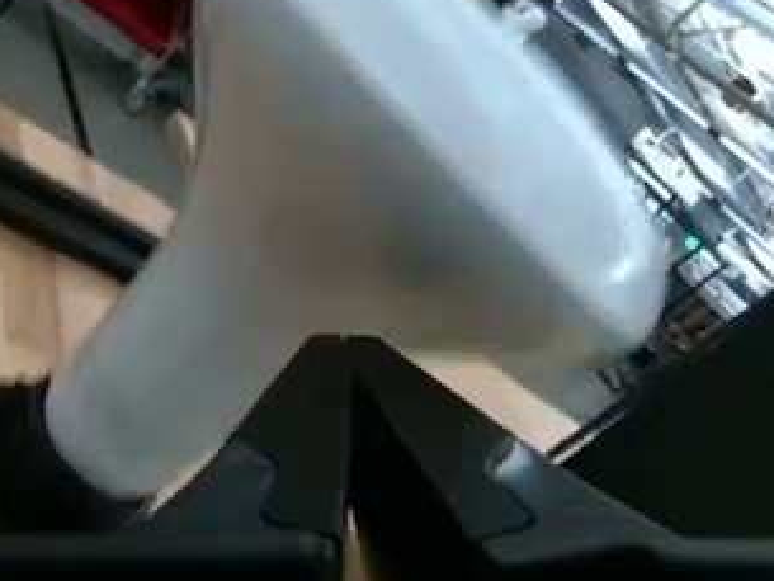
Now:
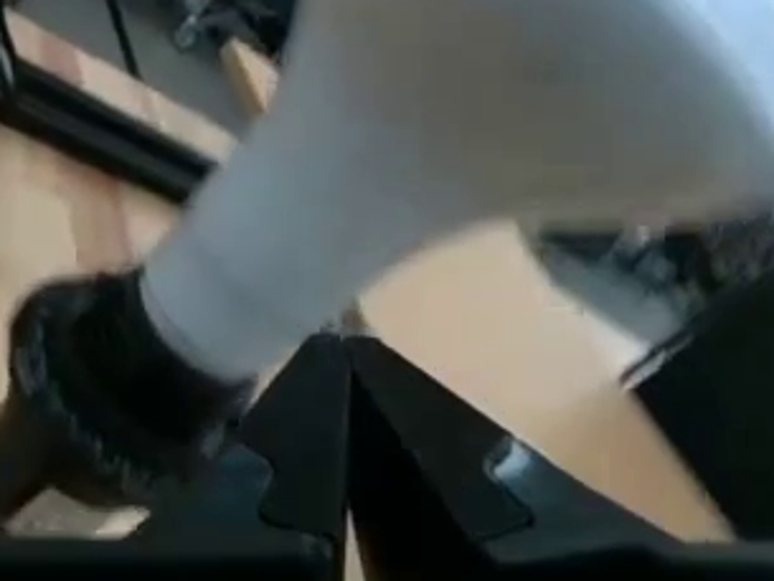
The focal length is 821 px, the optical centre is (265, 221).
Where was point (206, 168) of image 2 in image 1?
[146, 246]
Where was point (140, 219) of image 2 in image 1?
[75, 295]
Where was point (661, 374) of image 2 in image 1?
[587, 453]
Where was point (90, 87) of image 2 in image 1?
[31, 159]
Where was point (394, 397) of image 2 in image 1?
on the gripper
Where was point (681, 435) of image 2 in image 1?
hidden
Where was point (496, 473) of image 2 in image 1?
on the gripper
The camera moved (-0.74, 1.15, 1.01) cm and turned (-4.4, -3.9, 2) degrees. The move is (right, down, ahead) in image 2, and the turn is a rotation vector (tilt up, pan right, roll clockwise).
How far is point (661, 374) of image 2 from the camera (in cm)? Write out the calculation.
Same point in image 1: (587, 453)
Lens distortion: small
Without the rotation = (587, 453) rotated by (4.4, 3.9, -2) degrees = (654, 380)
Parallax in x = 654 - 661 = -7 px, too small to triangulate
Depth by eye ~ 126.0 cm
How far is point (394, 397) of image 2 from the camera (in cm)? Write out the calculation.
Same point in image 1: it moves with the camera, so can't triangulate
Depth by eye ~ 8.3 cm
